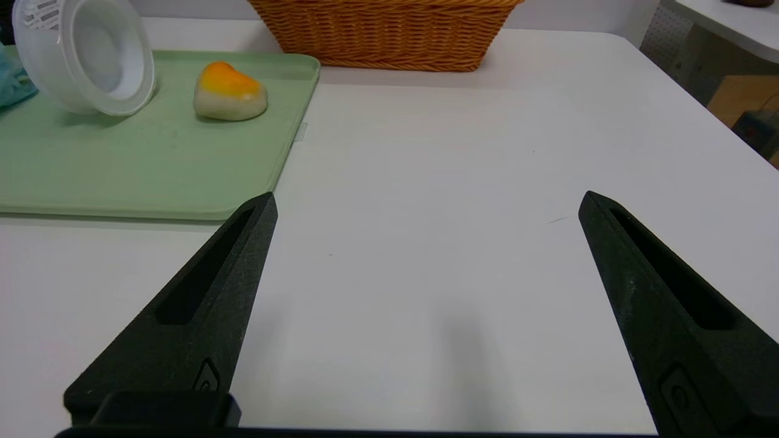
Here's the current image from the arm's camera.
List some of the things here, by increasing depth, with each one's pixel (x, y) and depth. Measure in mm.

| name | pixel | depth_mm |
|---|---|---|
| black plastic object | [703, 368] | 67 |
| black plastic object | [190, 336] | 69 |
| green tray | [161, 160] | 308 |
| white plastic bowl | [88, 56] | 319 |
| orange and white toy | [223, 92] | 328 |
| brown wicker basket | [434, 35] | 409 |

